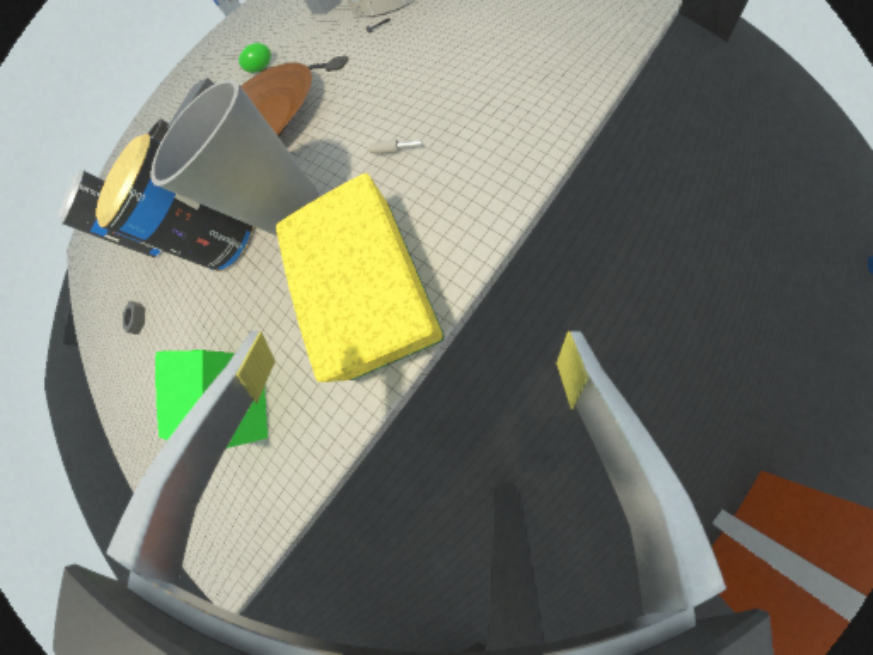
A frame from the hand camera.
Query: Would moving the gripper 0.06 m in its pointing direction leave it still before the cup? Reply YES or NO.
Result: YES
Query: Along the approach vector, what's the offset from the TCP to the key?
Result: roughly 0.287 m
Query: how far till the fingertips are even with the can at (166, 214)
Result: roughly 0.078 m
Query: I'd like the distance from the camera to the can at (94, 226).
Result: roughly 0.155 m
